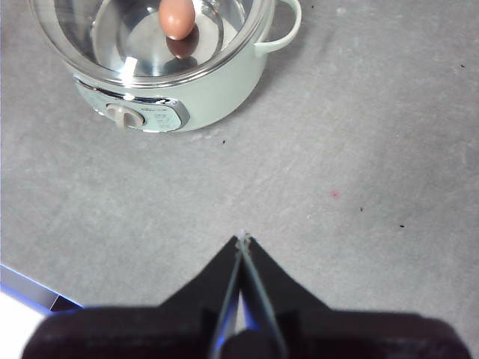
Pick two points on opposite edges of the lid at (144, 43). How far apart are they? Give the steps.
Actual span ≈ 18.5 cm
Edges: (52, 43), (245, 43)
Apparent span = 245 - 52 = 193 px
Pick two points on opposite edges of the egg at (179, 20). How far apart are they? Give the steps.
Actual span ≈ 4.0 cm
Edges: (159, 20), (194, 20)
Apparent span = 194 - 159 = 35 px
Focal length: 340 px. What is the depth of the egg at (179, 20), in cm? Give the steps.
Depth = focal length * actual span / apparent span = 340 * 4.0 / 35 = 38.9 cm
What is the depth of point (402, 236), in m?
0.414
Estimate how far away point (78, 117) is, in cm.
44.4
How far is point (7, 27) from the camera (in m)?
0.471
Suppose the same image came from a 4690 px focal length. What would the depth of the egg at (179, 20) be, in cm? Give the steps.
Depth = focal length * actual span / apparent span = 4690 * 4.0 / 35 = 536.0 cm
